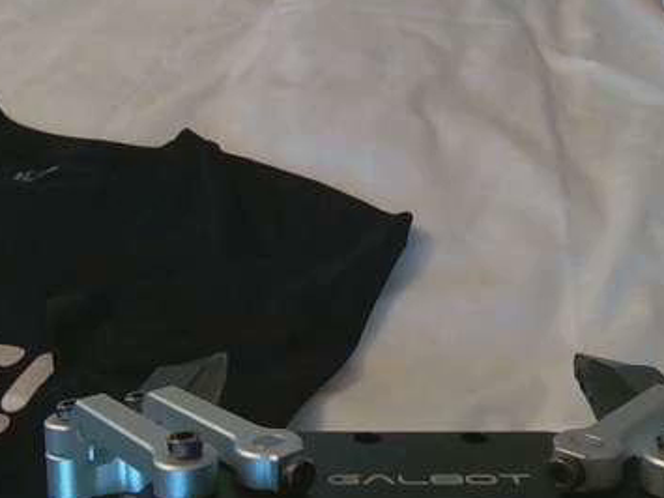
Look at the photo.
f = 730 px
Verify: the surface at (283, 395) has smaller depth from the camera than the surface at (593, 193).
yes
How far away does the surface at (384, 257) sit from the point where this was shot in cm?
42.2cm
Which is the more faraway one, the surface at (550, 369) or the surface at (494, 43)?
the surface at (494, 43)
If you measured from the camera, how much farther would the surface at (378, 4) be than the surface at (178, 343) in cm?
32.6cm
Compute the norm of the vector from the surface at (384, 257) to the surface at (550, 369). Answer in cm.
11.3cm
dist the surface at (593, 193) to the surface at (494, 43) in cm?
23.3cm
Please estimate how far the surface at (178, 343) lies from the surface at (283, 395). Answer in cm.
6.6cm
